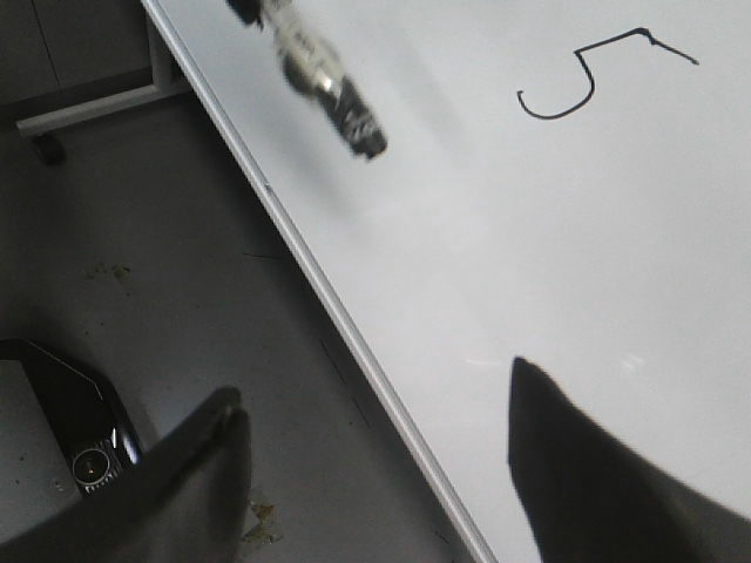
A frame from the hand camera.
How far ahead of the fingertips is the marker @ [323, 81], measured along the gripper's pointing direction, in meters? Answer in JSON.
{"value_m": 0.175}
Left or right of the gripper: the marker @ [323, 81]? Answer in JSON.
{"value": "left"}
